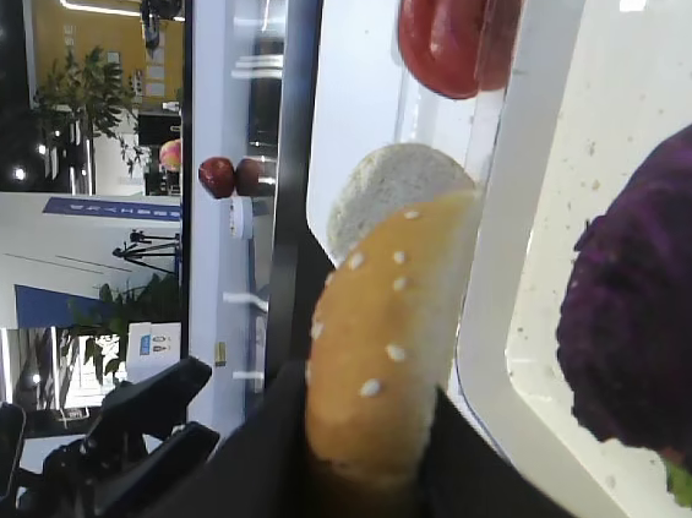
The cabbage at (661, 336) appears at a camera distance of 15.6 cm.
Between the spot at pixel (359, 179) and the spot at pixel (513, 52), the object deeper in the scene is the spot at pixel (359, 179).
From the viewpoint of this photo, the spot at pixel (75, 5) is 501.3 cm away.
The range from the camera to the spot at pixel (388, 388) is 8.2 cm.
Comparing the spot at pixel (50, 502) and the spot at pixel (50, 50), the more distant object is the spot at pixel (50, 50).
The z-distance from the camera to the spot at pixel (139, 271) is 471.6 cm.
